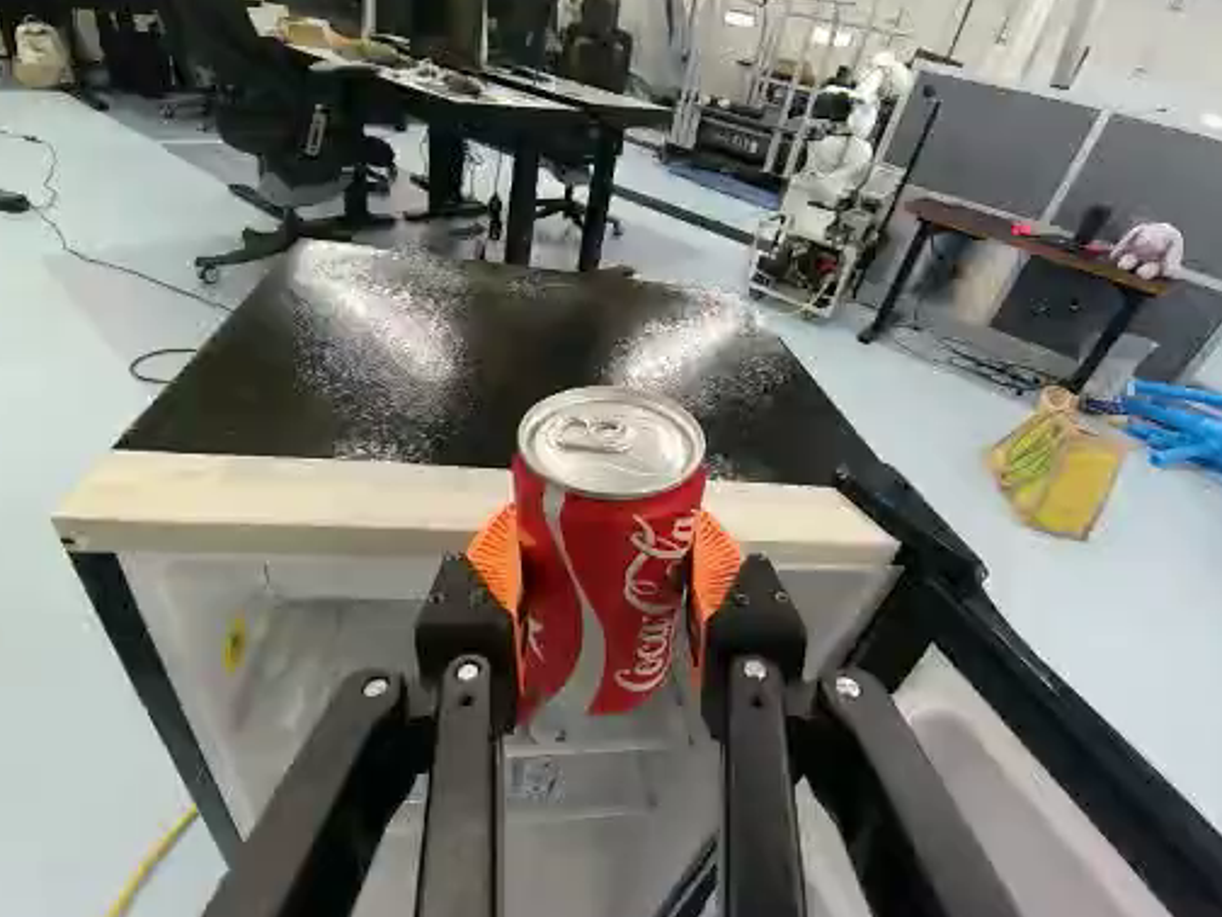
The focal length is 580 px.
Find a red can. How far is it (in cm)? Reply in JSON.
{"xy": [607, 564], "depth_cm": 17.9}
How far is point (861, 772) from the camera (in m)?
0.11
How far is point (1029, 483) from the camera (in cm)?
187.4
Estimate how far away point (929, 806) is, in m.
0.10
